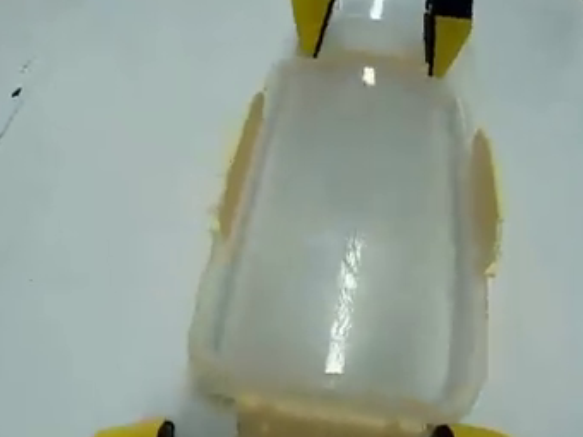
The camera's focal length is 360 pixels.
Find the distance between pixel [510, 352] and the camera. Roughly is fine.
Approx. 0.12 m.

Which is closer: pixel [0, 304], pixel [35, 43]?
Pixel [0, 304].

More than 0.4 m between the camera and pixel [64, 177]? (yes/no)
No.

Estimate how far from the lens pixel [508, 381] is. Roughly is fine.
Approx. 0.11 m.

Give me the direct distance from pixel [35, 43] to pixel [0, 304]. Roughly is fine.
Approx. 0.28 m.

Depth estimate for pixel [148, 278], please. Roughly is fine.
Approx. 0.14 m.

What's the distance from my viewpoint to pixel [570, 215]? Roughly is fine.
Approx. 0.15 m.

